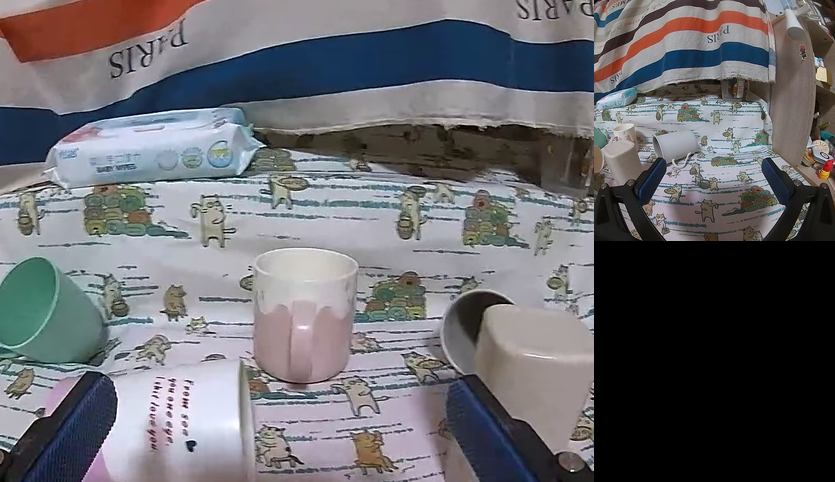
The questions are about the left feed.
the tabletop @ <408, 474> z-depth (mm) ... 203
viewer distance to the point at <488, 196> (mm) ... 404
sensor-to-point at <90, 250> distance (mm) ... 358
